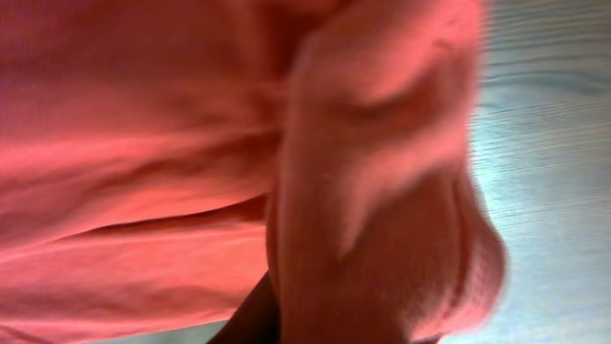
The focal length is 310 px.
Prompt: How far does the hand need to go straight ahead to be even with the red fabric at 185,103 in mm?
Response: 49 mm

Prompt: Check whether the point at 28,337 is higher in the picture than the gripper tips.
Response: no

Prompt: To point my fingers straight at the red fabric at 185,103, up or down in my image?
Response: up

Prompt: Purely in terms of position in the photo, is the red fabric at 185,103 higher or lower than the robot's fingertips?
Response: higher

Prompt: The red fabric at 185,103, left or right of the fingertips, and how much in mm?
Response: left by 46 mm

